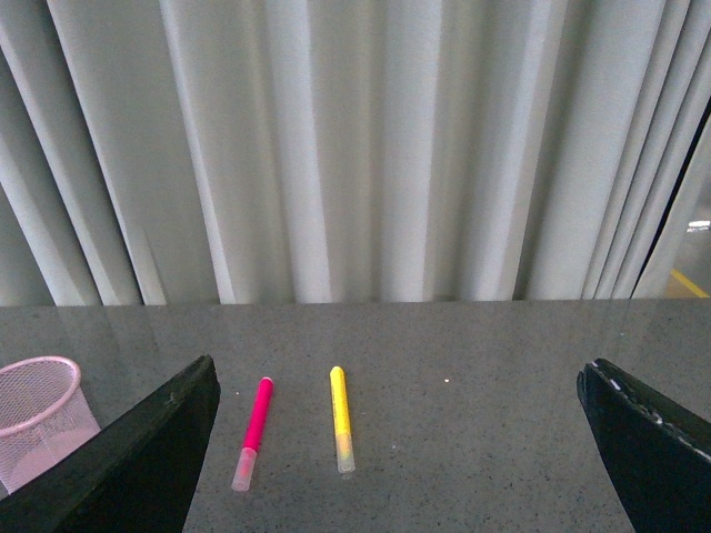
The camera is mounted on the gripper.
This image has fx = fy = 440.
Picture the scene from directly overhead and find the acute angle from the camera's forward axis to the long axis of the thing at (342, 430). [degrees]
5°.
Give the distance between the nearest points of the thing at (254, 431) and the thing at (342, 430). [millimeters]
65 millimetres.
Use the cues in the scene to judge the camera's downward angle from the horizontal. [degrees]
27°.
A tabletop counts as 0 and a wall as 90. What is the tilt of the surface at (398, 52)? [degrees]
87°.
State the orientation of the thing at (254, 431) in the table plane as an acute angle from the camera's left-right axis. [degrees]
89°.
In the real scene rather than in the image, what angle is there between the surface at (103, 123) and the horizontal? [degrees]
81°.
